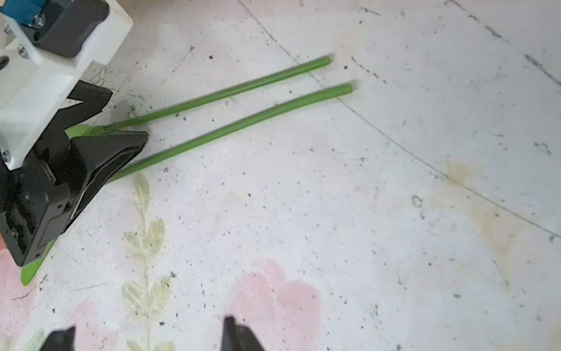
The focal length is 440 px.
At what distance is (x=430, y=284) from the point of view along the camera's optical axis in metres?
0.237

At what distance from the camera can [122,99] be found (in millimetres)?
304

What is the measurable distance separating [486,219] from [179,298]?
0.539 feet

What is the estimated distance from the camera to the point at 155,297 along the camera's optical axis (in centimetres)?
28.6

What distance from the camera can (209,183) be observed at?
0.907ft

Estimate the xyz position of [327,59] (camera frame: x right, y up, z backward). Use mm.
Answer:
(24, 60, -254)

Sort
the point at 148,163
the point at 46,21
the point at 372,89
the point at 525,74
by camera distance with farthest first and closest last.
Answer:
the point at 148,163, the point at 372,89, the point at 525,74, the point at 46,21

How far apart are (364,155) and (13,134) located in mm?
179

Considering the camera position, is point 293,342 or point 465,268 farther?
point 293,342

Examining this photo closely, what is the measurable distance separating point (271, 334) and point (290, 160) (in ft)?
0.287

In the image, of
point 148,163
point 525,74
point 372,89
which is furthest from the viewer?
point 148,163

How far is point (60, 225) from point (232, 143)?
11.1cm

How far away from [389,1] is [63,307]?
28.7 centimetres

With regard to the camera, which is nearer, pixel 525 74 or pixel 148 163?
pixel 525 74

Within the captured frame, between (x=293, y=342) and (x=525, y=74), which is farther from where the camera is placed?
(x=293, y=342)

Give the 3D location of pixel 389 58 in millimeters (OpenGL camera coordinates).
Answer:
(52, 57, -244)

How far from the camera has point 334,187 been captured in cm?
25.2

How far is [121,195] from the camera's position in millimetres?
300

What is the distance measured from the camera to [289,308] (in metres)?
0.257

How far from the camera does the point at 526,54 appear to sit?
227 mm

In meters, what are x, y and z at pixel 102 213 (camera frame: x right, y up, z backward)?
(-0.128, -0.027, -0.305)

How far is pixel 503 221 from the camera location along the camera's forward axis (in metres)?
0.229
